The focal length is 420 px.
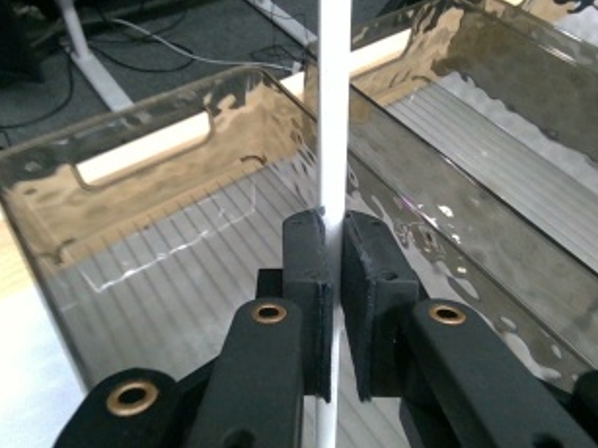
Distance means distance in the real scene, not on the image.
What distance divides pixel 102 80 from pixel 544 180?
1406 mm

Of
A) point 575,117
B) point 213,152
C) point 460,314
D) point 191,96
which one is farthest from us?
point 575,117

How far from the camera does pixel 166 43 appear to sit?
155.8cm

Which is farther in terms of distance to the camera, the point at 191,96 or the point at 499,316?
the point at 191,96

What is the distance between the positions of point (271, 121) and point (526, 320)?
182 mm

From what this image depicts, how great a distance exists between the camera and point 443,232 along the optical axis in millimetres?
193

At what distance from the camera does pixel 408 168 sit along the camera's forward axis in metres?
0.25

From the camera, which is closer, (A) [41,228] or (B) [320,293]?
(B) [320,293]

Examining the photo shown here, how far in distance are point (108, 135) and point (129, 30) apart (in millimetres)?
1624

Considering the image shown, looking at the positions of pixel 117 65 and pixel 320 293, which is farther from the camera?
pixel 117 65

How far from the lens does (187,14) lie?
1.69 m

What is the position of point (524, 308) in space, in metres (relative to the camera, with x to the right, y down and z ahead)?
(0.094, 0.035, 0.176)

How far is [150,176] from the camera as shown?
0.857 ft

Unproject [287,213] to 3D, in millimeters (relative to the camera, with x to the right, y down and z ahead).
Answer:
(-8, -7, 283)

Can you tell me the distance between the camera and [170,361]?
0.22 metres

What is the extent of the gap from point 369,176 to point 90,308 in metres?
0.17

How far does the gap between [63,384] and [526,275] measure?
0.24 m

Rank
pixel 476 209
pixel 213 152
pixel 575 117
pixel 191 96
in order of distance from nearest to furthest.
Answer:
pixel 476 209 → pixel 191 96 → pixel 213 152 → pixel 575 117

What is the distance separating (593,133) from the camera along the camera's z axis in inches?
12.48

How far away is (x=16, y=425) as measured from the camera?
0.658 feet

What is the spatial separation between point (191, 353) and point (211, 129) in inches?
5.30

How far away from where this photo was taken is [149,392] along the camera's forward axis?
0.189 feet

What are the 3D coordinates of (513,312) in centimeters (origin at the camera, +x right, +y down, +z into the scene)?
(9.1, 3.8, 18.0)
